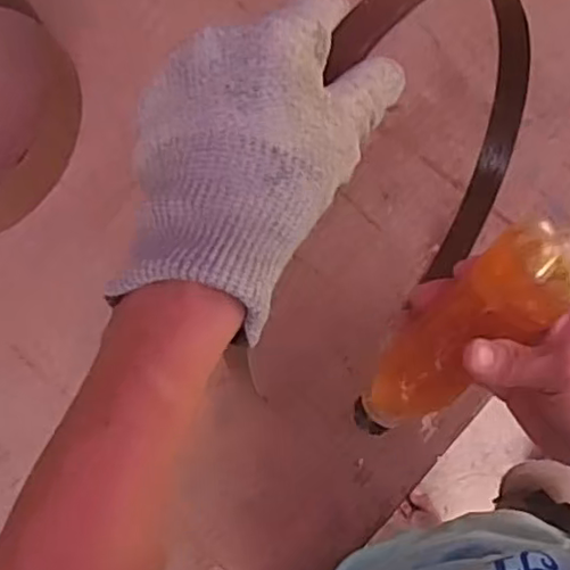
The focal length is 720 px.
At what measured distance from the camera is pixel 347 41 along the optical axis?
33.4cm

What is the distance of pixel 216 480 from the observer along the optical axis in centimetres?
55.4

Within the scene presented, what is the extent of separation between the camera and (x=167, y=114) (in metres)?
0.287

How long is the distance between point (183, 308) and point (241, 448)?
12.19 inches

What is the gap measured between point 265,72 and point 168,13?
1.392 ft

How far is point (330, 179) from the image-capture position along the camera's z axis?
292 millimetres

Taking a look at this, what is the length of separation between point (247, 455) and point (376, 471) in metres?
0.103

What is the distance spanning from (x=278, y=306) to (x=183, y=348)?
0.305 metres

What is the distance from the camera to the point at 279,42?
0.894 ft

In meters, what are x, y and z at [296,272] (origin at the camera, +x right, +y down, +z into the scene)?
(0.010, -0.008, 0.587)

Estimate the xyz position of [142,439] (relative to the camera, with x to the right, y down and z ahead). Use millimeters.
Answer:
(-54, 61, 274)

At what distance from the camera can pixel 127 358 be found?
0.916 feet

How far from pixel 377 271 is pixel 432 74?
17.3cm

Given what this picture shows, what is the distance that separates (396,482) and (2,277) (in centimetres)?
37.6

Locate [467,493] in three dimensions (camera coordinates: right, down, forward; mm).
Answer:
(337, 386, 1267)

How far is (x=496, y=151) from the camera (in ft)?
1.726

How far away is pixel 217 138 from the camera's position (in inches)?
10.83

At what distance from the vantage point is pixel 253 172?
0.272 m
